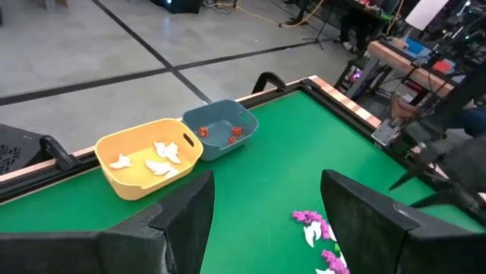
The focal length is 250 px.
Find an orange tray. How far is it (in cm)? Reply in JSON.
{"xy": [129, 145], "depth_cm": 41.2}
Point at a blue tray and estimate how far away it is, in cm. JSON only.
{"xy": [222, 115], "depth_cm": 55.9}
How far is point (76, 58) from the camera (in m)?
1.66
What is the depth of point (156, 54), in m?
2.03
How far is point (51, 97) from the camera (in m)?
1.35
